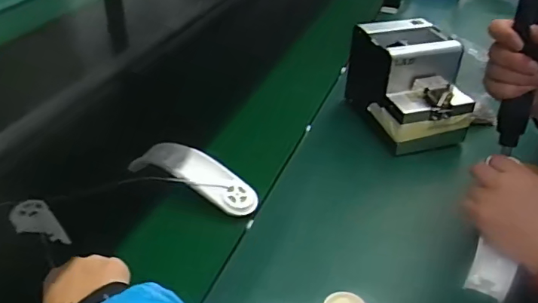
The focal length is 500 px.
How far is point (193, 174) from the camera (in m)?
0.672
